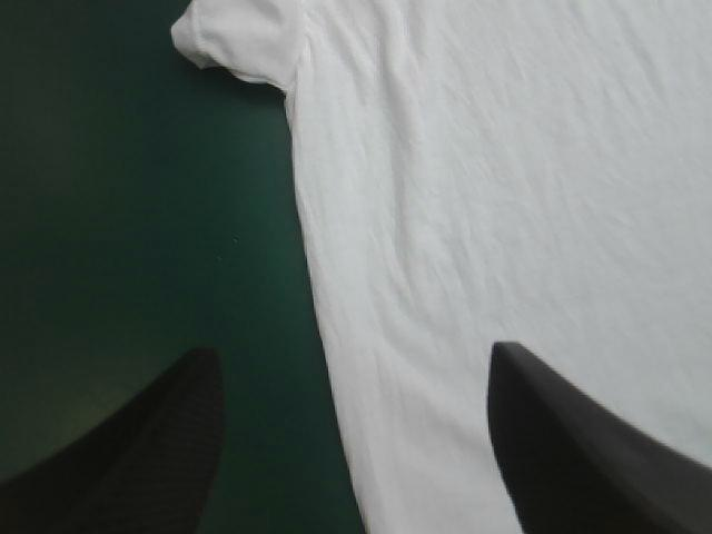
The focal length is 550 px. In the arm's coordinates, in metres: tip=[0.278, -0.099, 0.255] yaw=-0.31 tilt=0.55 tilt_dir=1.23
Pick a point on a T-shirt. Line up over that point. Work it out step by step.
T-shirt: at (503, 156)
Going straight down, the gripper lands at: (350, 360)
Gap right in the picture ≈ 0.090 m
Gap up in the picture ≈ 0.112 m
Picture right, in the arm's axes = (cos(yaw), sin(yaw)) = (cos(-0.31), sin(-0.31)) = (0.952, -0.305)
Picture up, in the arm's axes = (-sin(yaw), cos(yaw)) = (0.305, 0.952)
Move = gap right × picture right + gap up × picture up = 0.090 × (0.952, -0.305) + 0.112 × (0.305, 0.952) = (0.120, 0.079) m
Target = tip + move = (0.278, -0.099) + (0.120, 0.079) = (0.398, -0.020) m
Distance to move = √(0.120² + 0.079²) = 0.144 m
Already lined up (within 0.02 m)? 0.144 ≥ 0.02, so no
